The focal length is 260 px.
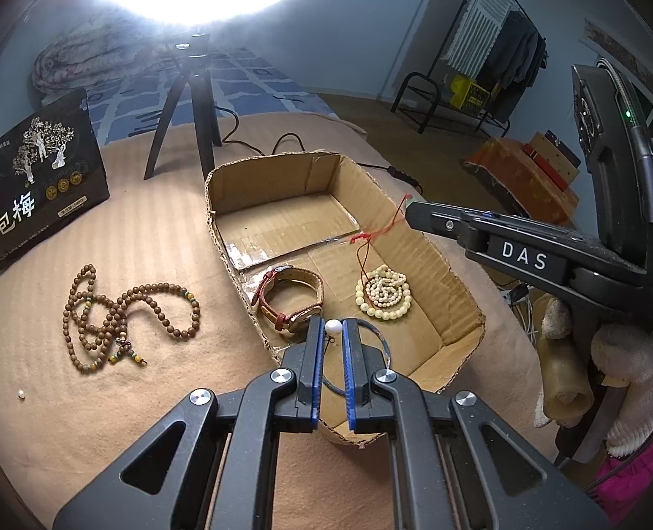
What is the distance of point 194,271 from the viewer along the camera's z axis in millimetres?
228

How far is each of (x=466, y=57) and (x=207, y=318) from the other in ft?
6.866

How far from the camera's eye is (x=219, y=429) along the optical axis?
0.063 meters

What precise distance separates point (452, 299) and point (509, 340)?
15.3cm

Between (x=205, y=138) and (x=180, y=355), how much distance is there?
228 mm

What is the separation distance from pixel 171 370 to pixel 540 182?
1.627 metres

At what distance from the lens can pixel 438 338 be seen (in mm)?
246

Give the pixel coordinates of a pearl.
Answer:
(333, 326)

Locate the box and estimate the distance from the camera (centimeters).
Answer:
(419, 242), 25.1 centimeters

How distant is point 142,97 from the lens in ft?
1.462

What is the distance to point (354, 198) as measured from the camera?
303 mm

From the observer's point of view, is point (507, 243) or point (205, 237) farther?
point (205, 237)

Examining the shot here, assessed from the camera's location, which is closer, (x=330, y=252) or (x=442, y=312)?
(x=442, y=312)

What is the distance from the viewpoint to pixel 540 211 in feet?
3.468

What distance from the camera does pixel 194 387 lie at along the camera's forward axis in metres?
0.169

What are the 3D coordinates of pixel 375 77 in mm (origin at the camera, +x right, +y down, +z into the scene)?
(374, -1440, 1593)

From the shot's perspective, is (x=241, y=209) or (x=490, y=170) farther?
(x=490, y=170)

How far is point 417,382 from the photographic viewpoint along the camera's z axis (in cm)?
19.3

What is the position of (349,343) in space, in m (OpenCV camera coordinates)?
(0.009, 0.031, 0.101)
